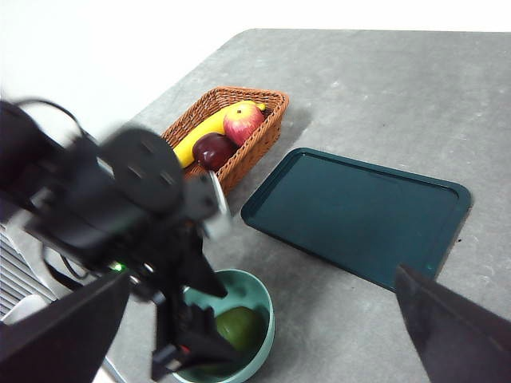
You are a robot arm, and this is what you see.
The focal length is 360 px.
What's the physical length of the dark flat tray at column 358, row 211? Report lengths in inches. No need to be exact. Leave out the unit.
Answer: 11
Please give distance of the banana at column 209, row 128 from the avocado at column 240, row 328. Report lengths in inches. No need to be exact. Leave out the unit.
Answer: 14
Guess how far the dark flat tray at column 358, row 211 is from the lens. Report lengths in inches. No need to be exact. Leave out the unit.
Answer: 18
